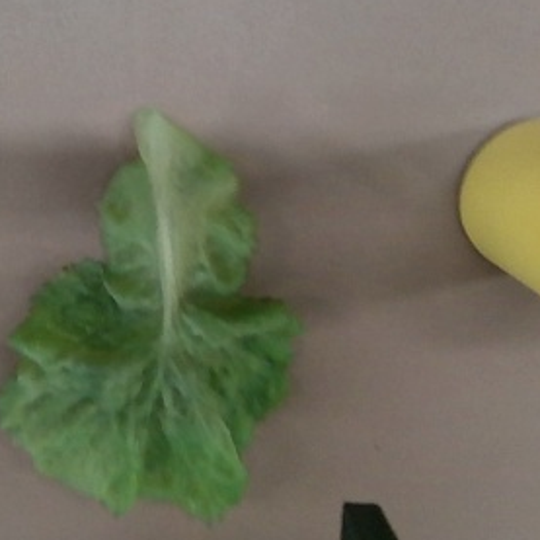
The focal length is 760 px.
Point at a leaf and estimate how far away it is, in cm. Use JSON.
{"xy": [156, 359], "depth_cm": 30.0}
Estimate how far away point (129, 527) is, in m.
0.347
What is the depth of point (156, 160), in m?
0.281
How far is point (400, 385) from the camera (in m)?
0.331
